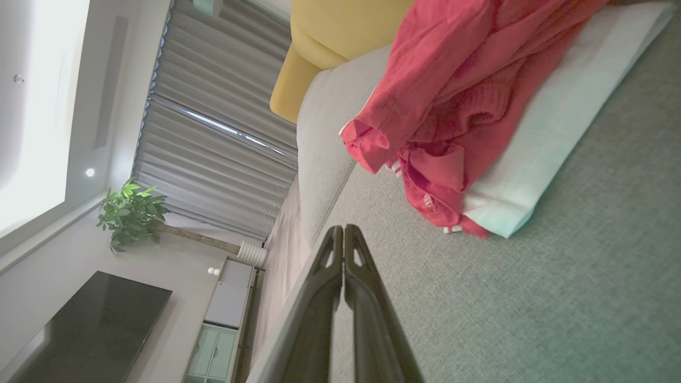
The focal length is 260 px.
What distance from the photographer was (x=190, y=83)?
10.371 feet

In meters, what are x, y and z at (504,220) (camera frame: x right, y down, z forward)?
(0.083, 0.004, 0.132)

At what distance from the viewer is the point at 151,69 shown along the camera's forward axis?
2.983 m

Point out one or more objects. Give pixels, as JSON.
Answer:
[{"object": "white band", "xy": [567, 121]}]

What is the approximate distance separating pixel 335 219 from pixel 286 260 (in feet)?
6.747

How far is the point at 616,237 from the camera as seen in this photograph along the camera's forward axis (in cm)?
10.0

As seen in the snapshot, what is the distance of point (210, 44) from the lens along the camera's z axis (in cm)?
301.3

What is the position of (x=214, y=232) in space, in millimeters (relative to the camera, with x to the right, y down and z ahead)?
(-1854, 284, 3815)

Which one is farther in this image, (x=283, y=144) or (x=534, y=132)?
(x=283, y=144)

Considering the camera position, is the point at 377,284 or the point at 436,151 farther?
the point at 436,151

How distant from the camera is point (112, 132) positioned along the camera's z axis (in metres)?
3.152

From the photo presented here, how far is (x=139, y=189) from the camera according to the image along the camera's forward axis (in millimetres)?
3097

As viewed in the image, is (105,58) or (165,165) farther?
(165,165)

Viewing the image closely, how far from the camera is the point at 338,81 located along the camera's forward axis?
3.265ft

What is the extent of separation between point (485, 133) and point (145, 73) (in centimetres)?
403.2

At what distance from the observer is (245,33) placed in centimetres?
301.0

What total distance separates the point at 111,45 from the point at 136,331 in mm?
2829

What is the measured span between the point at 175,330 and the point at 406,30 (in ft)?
9.835
